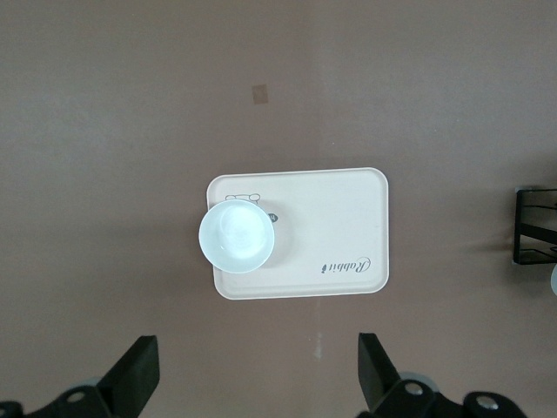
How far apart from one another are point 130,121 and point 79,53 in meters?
0.132

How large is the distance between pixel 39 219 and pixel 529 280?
874mm

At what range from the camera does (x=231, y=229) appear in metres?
0.570

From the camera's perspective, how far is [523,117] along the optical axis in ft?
1.820

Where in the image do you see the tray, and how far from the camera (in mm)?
(348,219), 581 mm

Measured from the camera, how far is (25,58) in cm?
54.6

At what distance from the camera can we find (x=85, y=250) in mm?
594

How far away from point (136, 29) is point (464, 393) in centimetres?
86.3

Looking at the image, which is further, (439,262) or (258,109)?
(439,262)

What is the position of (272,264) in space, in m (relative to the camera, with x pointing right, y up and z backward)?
(-0.015, -0.090, -0.594)

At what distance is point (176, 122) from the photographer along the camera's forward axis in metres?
0.560

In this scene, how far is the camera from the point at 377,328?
611 mm

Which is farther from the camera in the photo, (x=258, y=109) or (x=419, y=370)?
(x=419, y=370)

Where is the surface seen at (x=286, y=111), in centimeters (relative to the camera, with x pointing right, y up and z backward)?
(0.9, 16.6, -55.6)

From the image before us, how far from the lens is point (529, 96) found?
21.63 inches

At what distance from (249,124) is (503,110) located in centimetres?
42.1

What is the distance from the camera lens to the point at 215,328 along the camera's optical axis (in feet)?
2.013
